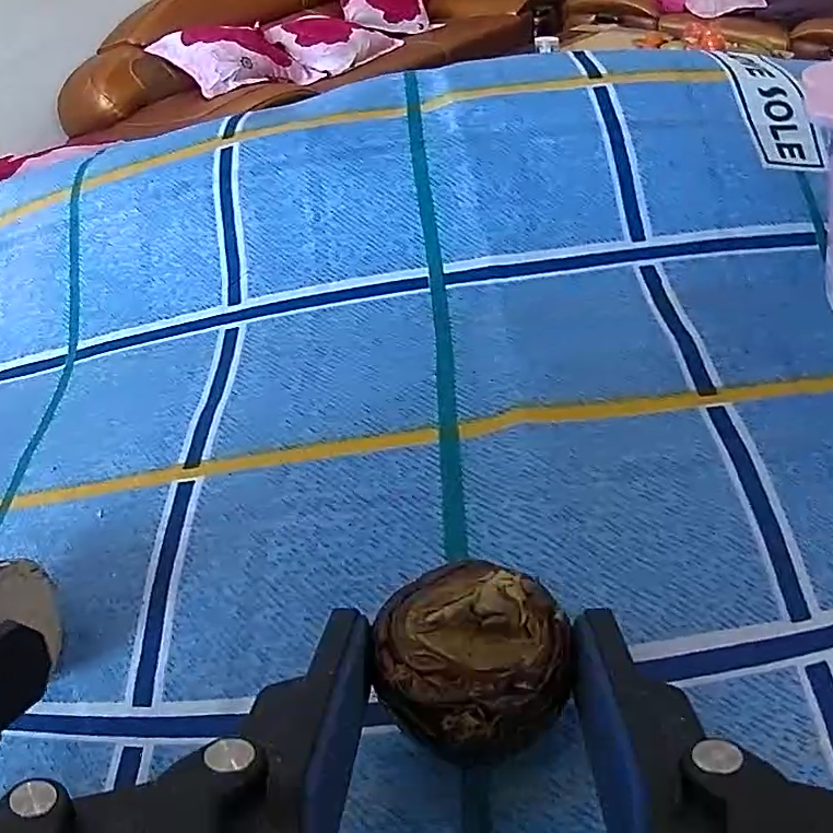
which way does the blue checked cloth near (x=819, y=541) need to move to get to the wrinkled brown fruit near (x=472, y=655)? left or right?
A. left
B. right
A.
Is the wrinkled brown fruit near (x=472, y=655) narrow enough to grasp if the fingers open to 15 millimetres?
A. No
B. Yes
A.
